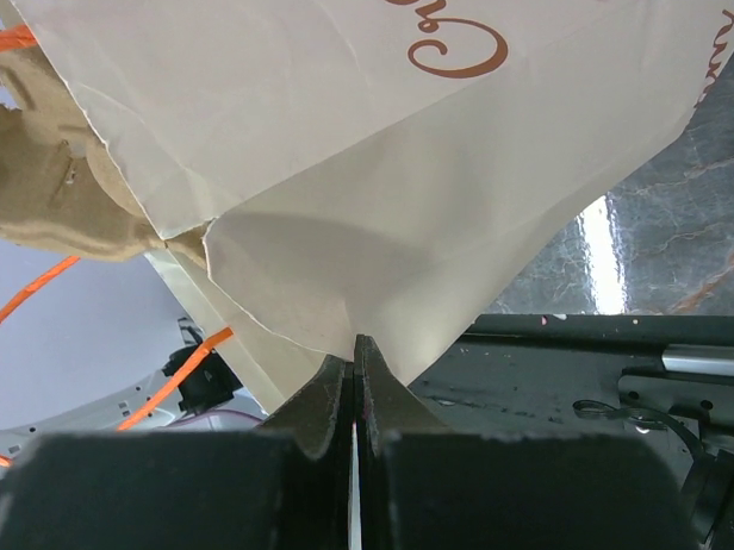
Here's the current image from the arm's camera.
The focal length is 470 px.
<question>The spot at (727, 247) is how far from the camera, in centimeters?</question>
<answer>26 cm.</answer>
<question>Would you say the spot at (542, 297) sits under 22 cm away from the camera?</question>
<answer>No.</answer>
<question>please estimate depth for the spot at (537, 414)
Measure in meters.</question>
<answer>0.38 m.</answer>
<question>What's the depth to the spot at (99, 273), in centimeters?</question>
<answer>83 cm.</answer>
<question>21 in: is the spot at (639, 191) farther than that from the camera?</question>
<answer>No.</answer>
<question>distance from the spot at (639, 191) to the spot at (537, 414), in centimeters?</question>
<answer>19 cm.</answer>
